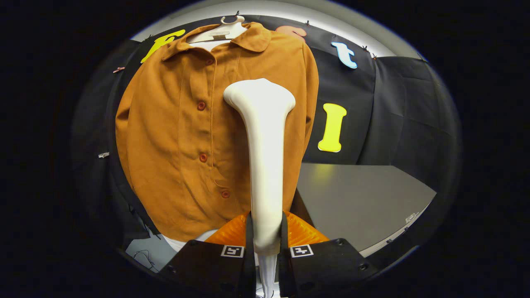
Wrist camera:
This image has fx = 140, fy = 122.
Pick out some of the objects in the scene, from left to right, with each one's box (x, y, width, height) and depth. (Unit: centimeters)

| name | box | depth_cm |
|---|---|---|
| brown button-up shirt | [116, 22, 203, 219] | 19.5 |
| yellow letter | [318, 103, 29, 49] | 71.0 |

